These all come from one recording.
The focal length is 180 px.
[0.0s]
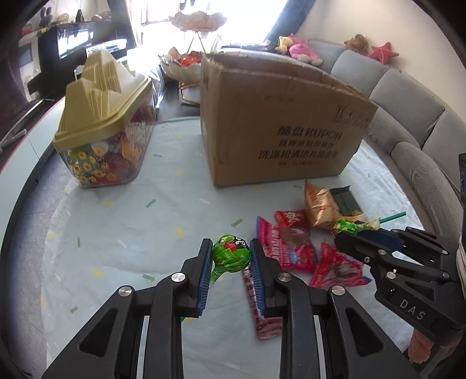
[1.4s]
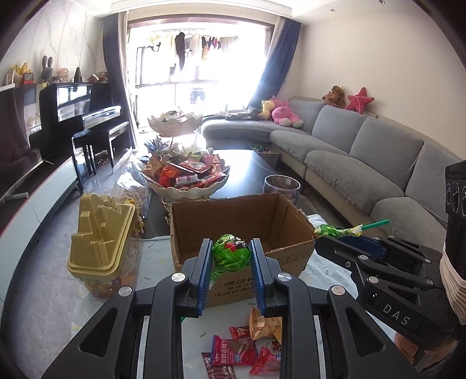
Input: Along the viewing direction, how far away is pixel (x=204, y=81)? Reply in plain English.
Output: The camera sees pixel (x=204, y=81) at a depth of 341 cm.
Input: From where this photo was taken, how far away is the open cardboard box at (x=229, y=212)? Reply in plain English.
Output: The distance from the camera to the open cardboard box at (x=229, y=212) is 36 cm.
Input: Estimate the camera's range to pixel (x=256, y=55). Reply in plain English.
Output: The distance from the camera to pixel (x=256, y=55) is 263 cm.
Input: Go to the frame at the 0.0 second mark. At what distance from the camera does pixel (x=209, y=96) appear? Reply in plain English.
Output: In camera coordinates, pixel (x=209, y=96) has a depth of 18 cm.
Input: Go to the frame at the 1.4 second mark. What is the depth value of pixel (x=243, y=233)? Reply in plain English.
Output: From where the picture was taken, pixel (x=243, y=233) is about 41 cm away.
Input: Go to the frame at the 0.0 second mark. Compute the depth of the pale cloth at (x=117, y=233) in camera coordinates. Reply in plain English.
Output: From where the picture was taken, the pale cloth at (x=117, y=233) is about 18 cm away.
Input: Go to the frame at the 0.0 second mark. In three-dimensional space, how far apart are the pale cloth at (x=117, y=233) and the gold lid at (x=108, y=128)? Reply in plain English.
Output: Going straight from the pale cloth at (x=117, y=233) to the gold lid at (x=108, y=128) covers 12 cm.
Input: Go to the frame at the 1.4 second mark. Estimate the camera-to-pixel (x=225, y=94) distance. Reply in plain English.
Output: Pixel (x=225, y=94) is at a depth of 364 cm.
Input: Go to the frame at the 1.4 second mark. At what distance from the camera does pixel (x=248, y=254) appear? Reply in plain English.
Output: From where the picture was taken, pixel (x=248, y=254) is about 11 cm away.
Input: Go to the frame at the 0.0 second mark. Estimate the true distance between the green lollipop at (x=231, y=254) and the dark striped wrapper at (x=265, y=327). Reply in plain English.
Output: Straight-line distance, the green lollipop at (x=231, y=254) to the dark striped wrapper at (x=265, y=327): 9 cm.
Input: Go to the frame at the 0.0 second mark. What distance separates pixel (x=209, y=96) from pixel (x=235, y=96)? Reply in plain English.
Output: The direct distance between pixel (x=209, y=96) and pixel (x=235, y=96) works out to 6 cm.
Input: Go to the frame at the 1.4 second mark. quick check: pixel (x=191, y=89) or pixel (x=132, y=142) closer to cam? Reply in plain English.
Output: Of pixel (x=132, y=142) and pixel (x=191, y=89), the one nearer the lens is pixel (x=132, y=142).
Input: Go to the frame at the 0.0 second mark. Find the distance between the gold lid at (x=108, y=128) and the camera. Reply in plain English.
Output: The z-distance from the camera to the gold lid at (x=108, y=128) is 16 cm.
